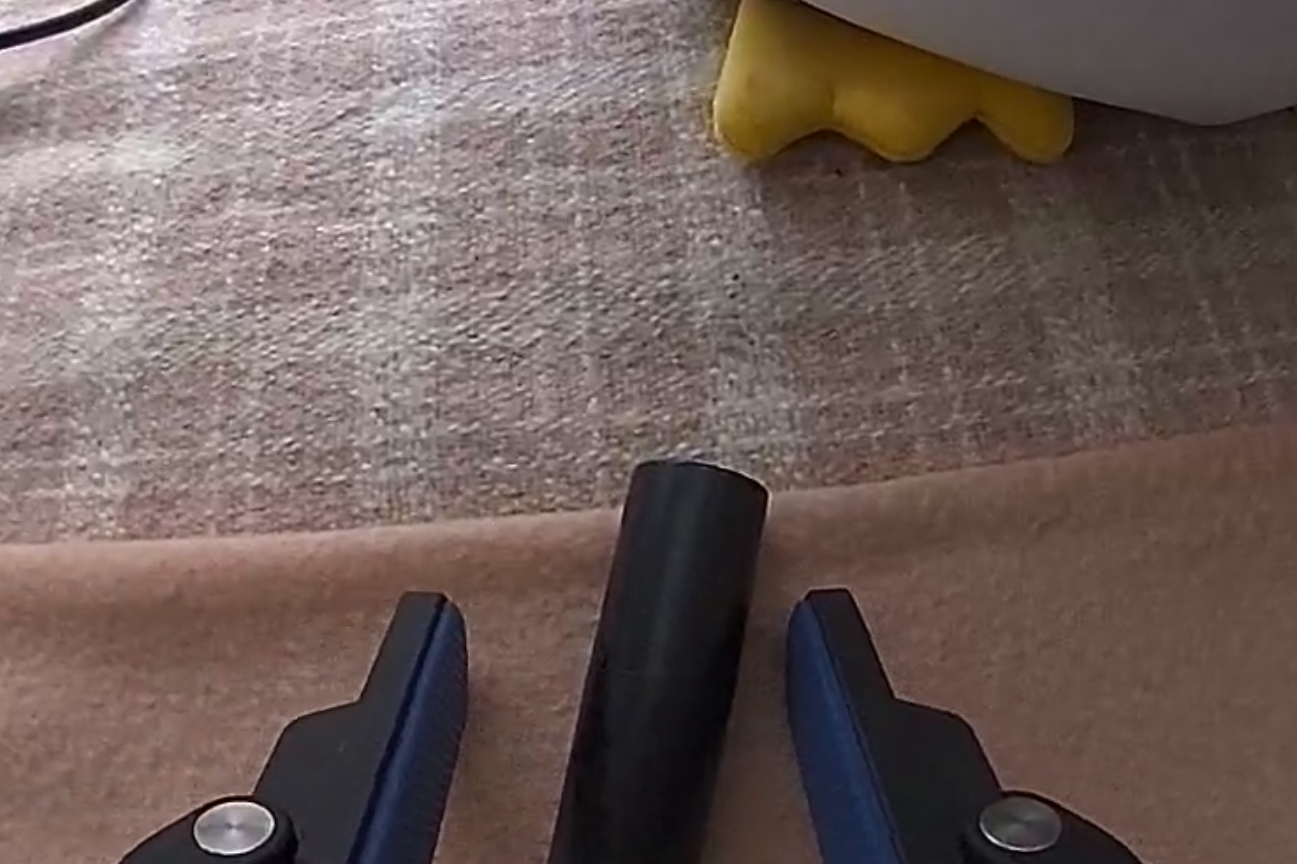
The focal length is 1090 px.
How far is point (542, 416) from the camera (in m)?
0.142
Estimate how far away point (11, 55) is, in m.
0.184
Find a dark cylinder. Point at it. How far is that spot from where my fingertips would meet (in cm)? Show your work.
Where the fingertips would meet: pixel (627, 630), depth: about 13.1 cm
Dark cylinder: pixel (625, 836), depth: about 10.7 cm
Forward = object depth - fingertip depth = 10.7 - 13.1 = -2.4 cm
Right of the fingertips: about 0.0 cm
Down from the fingertips: about 1.7 cm
Total distance = sqrt(forward^2 + right^2 + down^2) = sqrt((-2.4)^2 + 0.0^2 + 1.7^2) = 2.9 cm
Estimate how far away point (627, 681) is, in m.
0.113
